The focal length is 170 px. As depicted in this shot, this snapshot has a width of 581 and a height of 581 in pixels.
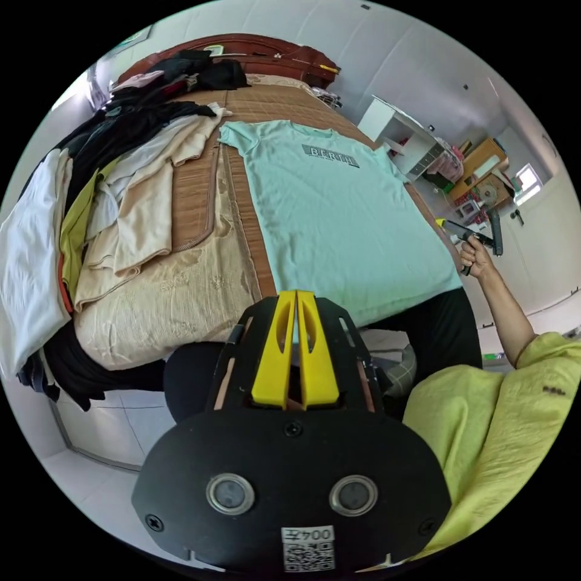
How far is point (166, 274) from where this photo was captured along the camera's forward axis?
187mm

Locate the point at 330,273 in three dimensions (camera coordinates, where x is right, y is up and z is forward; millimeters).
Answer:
(57, 36, 258)

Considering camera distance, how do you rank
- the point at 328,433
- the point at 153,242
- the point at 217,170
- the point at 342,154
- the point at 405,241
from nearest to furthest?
the point at 328,433, the point at 153,242, the point at 217,170, the point at 405,241, the point at 342,154

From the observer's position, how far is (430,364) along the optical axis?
30.2 cm

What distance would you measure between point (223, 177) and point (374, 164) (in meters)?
0.54

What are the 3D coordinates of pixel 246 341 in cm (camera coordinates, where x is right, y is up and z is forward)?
(-2.4, -2.2, 8.2)

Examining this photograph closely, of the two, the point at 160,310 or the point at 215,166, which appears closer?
the point at 160,310

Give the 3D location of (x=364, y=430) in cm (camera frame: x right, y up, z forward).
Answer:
(2.4, -4.5, 4.4)

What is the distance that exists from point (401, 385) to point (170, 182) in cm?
65.3

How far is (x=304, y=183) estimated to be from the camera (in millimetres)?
338

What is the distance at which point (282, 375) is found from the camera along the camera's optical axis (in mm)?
68

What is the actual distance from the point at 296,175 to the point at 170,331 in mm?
398

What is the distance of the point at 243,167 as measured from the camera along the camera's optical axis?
1.031 feet

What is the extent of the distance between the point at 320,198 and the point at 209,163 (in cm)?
27.4

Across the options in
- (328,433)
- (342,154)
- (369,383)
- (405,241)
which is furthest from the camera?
(342,154)

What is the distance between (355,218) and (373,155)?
18.76 inches

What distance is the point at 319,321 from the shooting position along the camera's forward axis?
9.4cm

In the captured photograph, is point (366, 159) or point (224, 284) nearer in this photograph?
point (224, 284)

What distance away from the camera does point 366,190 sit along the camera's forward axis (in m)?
0.40

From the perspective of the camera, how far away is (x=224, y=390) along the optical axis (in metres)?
0.06

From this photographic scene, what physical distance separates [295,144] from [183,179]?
0.33 m

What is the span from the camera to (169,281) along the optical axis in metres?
0.18

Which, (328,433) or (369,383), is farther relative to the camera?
(369,383)
